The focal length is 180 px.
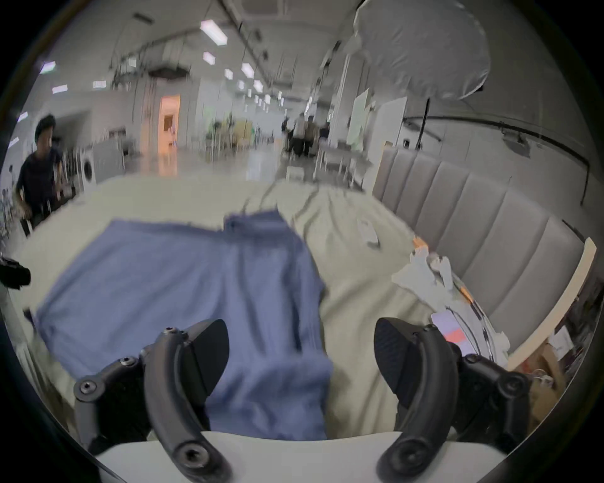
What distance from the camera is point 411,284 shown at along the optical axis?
35.7cm

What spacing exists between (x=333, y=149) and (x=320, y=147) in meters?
0.26

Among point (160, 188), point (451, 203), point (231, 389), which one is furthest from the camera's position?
point (160, 188)

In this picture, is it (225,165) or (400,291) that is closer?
(400,291)

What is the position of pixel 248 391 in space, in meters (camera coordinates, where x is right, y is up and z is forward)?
(-0.062, -0.175, 0.154)

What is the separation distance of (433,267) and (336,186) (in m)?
3.19

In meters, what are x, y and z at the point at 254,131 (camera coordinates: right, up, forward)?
(-1.888, 4.411, 6.102)

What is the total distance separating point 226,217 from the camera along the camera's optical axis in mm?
458

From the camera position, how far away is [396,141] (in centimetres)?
205.7

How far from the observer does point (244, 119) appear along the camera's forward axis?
575.4 cm

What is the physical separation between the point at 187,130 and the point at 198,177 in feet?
22.49

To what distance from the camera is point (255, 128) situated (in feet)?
19.82

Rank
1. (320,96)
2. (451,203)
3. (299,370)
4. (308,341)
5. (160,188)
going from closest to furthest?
(299,370) → (308,341) → (451,203) → (160,188) → (320,96)

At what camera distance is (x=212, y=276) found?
0.987 feet

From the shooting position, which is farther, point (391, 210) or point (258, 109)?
point (258, 109)

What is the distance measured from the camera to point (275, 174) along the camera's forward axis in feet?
12.11

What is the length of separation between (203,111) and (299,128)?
3.89 metres

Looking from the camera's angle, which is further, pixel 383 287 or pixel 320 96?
pixel 320 96

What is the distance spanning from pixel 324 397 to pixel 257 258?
28.6cm

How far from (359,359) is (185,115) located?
8.09 metres

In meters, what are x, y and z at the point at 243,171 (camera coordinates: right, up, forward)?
(-1.306, 1.549, 3.634)

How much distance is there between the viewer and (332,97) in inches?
221.36

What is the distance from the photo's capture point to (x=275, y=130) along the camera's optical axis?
6212mm
